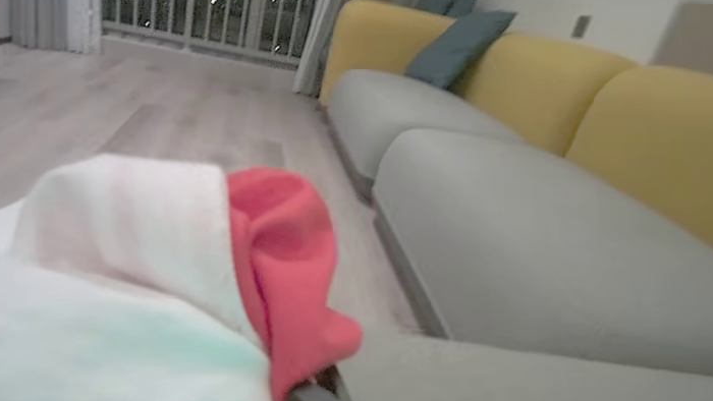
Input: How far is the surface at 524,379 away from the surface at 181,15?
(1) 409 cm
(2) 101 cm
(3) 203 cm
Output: (1) 409 cm
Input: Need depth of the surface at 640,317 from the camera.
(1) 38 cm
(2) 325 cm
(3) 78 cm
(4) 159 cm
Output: (3) 78 cm
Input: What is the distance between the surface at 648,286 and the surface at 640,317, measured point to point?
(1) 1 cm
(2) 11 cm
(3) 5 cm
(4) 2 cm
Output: (2) 11 cm
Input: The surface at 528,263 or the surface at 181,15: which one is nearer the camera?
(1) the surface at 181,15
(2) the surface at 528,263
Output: (2) the surface at 528,263
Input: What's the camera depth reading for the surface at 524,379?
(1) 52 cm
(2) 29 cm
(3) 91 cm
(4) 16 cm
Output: (1) 52 cm
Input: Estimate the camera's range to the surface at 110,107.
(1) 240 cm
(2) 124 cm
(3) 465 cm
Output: (1) 240 cm
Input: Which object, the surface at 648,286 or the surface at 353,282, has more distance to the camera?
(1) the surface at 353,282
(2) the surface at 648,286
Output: (1) the surface at 353,282
